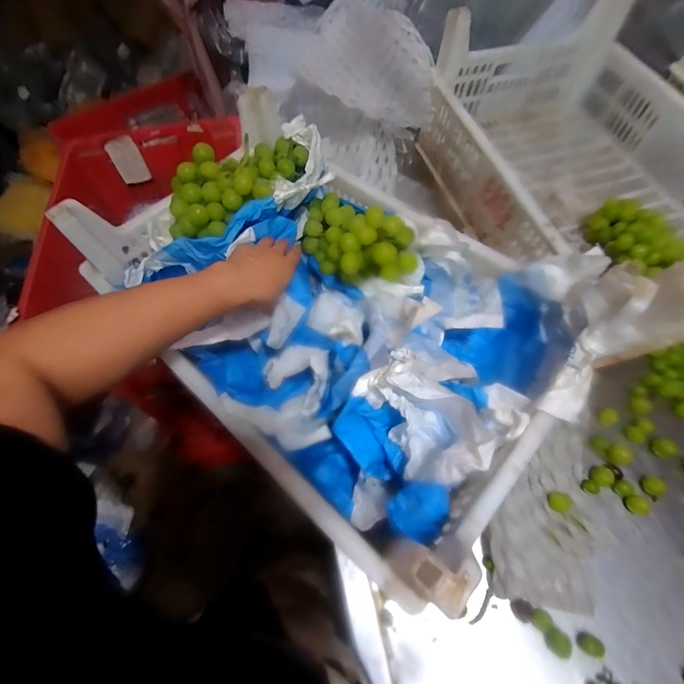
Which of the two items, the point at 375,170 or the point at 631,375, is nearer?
the point at 631,375

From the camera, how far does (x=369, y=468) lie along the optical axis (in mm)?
376

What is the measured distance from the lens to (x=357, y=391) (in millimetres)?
328

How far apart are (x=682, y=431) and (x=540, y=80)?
721 millimetres

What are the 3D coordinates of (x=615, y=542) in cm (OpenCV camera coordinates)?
(38.0, 27.8, 48.7)

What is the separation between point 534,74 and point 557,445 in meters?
0.74

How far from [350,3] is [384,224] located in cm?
75.6

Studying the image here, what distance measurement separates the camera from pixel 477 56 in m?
0.64

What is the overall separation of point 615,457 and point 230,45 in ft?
4.18

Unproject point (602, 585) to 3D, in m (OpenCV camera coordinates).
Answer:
(0.345, 0.324, 0.465)

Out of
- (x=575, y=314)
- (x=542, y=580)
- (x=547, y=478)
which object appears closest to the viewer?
(x=575, y=314)

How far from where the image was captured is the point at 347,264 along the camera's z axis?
1.575 ft

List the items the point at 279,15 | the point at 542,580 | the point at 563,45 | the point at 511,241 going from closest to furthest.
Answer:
1. the point at 542,580
2. the point at 511,241
3. the point at 563,45
4. the point at 279,15

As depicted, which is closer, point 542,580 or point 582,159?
point 542,580

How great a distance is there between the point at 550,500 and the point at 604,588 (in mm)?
118

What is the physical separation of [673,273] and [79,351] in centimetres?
56.4

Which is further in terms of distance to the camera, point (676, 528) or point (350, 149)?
point (350, 149)

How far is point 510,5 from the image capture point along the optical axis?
2.038 feet

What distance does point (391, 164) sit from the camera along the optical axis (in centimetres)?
76.5

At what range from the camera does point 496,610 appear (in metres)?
0.46

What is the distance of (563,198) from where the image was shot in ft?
2.14

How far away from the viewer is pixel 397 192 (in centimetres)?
77.6

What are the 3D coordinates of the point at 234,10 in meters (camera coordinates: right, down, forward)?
(-0.268, -0.826, 0.874)
